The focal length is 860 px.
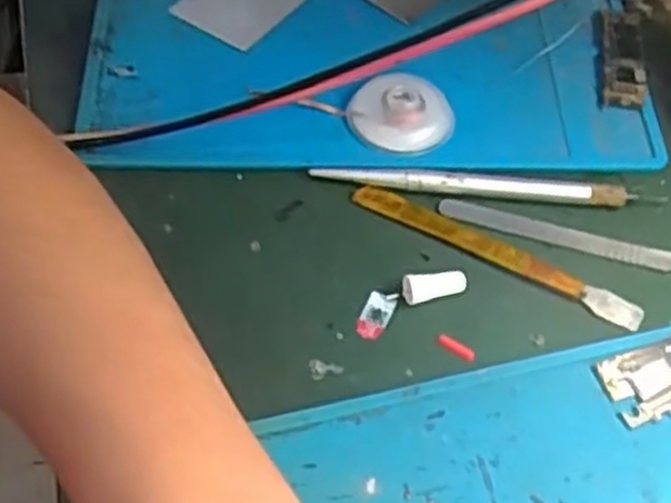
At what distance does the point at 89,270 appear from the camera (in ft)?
0.816

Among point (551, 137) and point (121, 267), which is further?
point (551, 137)

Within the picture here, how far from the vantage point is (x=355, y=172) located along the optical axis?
0.355 m

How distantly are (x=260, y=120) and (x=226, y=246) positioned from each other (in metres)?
0.062

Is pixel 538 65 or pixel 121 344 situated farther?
pixel 538 65

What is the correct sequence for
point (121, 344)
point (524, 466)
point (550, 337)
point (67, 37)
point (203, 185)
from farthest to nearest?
point (67, 37) > point (203, 185) > point (550, 337) > point (524, 466) > point (121, 344)

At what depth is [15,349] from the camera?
0.241 m

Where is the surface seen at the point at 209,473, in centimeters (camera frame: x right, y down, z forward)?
(-3.2, 5.6, 21.5)

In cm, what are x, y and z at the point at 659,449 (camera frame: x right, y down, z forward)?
(11.1, 6.8, 28.6)

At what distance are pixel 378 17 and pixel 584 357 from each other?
19.7 cm

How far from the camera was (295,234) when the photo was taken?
1.116 ft

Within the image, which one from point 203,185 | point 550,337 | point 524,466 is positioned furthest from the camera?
point 203,185

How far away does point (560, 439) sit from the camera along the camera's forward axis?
0.288 metres

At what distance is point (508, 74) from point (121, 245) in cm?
20.1

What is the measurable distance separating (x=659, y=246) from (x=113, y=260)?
0.690ft

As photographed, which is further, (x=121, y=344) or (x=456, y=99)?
(x=456, y=99)

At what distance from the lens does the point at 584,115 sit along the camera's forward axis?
0.378 m

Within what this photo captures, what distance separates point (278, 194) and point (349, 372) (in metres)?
0.085

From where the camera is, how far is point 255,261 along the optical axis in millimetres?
333

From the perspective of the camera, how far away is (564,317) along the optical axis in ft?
1.045

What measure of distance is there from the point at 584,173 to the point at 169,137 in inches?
6.75

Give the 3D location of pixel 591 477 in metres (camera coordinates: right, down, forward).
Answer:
(0.086, 0.076, 0.279)

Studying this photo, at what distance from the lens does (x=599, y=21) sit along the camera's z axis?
406mm
